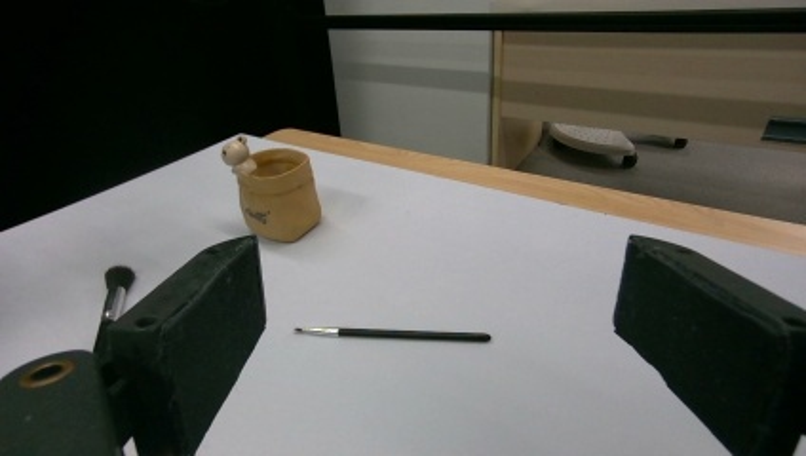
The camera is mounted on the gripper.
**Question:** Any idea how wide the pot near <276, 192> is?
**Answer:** 76 millimeters

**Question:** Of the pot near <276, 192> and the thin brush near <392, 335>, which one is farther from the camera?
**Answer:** The pot

